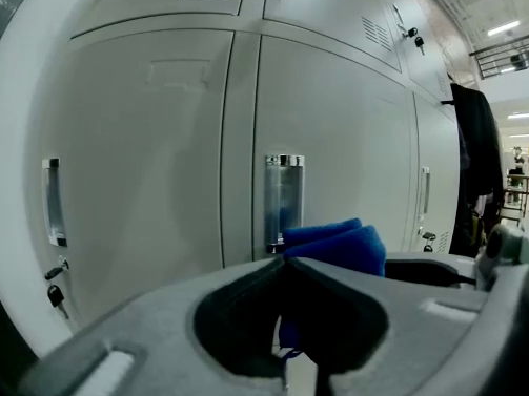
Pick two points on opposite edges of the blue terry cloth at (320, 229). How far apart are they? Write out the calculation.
True span ≈ 6.5 cm
Opposite edges: (284, 239), (360, 219)
Apparent span = √((360 - 284)² + (239 - 219)²) = 79 px
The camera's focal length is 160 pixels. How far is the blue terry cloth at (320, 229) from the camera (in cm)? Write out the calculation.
Depth = focal length × true span / apparent span = 160 × 6.5 / 79 = 13.2 cm
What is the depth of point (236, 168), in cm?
15.0
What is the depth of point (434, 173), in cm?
27.0
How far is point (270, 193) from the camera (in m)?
0.163
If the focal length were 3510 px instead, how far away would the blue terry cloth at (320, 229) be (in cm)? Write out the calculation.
Depth = focal length × true span / apparent span = 3510 × 6.5 / 79 = 288.8 cm
